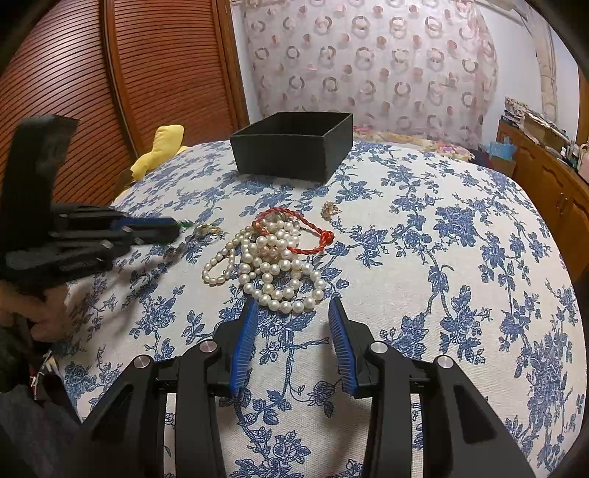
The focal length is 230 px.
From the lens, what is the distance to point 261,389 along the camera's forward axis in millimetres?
107

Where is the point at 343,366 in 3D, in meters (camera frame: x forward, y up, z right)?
(0.080, -0.047, 0.020)

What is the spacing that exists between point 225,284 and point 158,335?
0.065 meters

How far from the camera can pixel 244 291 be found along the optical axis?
157mm

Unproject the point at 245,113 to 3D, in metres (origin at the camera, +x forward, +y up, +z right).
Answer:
(1.988, 1.370, -0.490)

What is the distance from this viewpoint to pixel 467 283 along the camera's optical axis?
0.132 metres

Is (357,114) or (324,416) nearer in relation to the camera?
(324,416)

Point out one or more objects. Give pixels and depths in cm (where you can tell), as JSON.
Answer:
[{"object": "pearl strands", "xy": [274, 272]}, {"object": "gold rings", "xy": [206, 229]}, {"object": "blue-flowered cloth", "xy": [459, 257], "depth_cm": 15.0}]

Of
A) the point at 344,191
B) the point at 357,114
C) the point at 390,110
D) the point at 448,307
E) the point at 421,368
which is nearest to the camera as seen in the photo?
the point at 421,368

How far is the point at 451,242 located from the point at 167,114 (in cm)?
113.5

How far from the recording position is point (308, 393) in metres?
0.102

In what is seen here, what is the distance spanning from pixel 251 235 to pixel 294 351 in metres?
0.107

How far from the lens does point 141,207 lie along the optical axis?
280mm

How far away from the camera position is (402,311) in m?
0.129

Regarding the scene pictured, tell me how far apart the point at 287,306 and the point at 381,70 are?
211.2 cm

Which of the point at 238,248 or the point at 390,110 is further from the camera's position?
the point at 390,110

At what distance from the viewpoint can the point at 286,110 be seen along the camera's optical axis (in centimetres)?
197.7

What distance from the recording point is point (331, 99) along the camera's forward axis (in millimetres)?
1740
